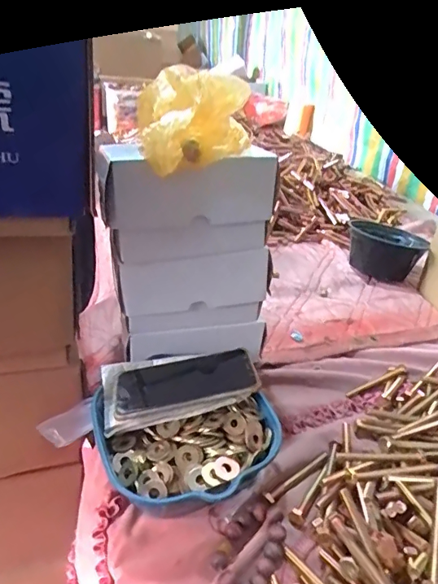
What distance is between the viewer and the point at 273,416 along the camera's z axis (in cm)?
50.5

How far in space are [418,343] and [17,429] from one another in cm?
61.9

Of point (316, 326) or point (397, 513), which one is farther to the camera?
point (316, 326)

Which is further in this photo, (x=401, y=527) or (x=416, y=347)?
(x=416, y=347)

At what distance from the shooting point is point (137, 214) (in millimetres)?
453

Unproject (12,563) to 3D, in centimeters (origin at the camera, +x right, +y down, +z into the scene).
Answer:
(-31.1, 40.9, 69.4)

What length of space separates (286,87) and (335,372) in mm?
1740

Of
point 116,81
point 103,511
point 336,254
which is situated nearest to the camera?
point 103,511

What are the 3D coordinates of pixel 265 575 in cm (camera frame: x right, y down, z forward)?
(4.3, 26.2, 42.6)

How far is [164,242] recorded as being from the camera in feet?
1.58

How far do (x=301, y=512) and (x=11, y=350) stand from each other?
1.131ft

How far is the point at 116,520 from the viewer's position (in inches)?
18.51

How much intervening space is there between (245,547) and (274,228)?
74.4cm

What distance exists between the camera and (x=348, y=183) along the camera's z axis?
4.020 ft

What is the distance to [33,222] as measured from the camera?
0.38m

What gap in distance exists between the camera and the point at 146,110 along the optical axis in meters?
0.49

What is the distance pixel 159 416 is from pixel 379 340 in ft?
1.40

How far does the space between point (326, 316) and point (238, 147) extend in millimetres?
440

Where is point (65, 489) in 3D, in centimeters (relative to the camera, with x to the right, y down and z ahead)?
(-22.3, 28.7, 67.0)

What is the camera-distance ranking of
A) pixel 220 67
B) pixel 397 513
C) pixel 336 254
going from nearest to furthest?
pixel 397 513, pixel 336 254, pixel 220 67

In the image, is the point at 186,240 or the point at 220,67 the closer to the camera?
the point at 186,240

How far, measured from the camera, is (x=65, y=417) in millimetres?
516

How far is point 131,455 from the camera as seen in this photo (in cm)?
47.1
